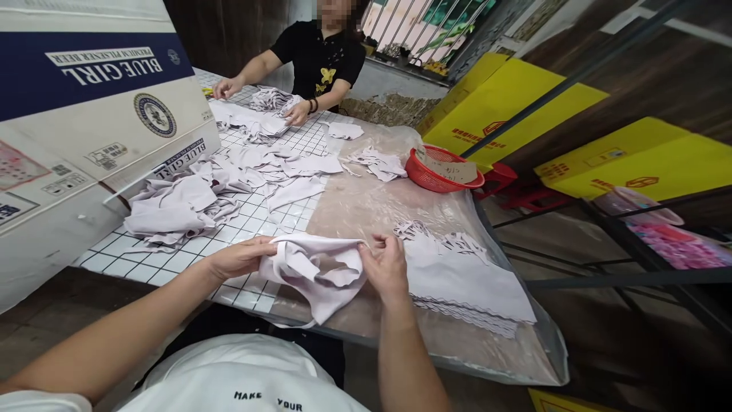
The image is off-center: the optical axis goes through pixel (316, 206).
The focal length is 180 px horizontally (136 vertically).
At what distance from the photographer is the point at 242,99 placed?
0.869m

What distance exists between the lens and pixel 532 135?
1545mm

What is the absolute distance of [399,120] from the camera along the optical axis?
1791 mm

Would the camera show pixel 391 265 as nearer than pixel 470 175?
Yes

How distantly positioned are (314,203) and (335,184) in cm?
12.1

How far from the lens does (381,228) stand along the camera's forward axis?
518 millimetres

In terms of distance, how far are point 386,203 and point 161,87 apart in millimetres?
685

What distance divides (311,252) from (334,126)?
858 millimetres

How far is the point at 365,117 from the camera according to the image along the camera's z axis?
1824 millimetres

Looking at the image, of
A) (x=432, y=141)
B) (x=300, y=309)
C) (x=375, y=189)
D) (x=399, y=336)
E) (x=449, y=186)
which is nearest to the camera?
(x=399, y=336)

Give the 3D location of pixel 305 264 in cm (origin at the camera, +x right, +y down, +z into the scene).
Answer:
(-1.5, 10.6, 25.1)

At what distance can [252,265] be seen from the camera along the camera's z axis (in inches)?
10.80

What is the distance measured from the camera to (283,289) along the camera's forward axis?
1.176 feet

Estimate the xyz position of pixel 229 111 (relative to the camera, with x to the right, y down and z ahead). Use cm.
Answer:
(-33.0, -48.2, 69.4)

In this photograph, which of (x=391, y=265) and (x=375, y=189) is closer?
(x=391, y=265)

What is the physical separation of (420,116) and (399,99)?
0.962 feet

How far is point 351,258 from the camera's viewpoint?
1.081 feet

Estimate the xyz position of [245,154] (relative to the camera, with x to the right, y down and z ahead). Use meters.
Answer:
(-0.222, -0.217, 0.569)

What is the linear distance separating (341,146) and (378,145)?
0.208 metres

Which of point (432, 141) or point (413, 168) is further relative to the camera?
point (432, 141)

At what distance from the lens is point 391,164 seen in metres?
0.727

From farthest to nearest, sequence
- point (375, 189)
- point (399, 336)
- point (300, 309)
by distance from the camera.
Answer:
point (375, 189)
point (300, 309)
point (399, 336)

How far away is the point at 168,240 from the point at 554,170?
2.820 meters
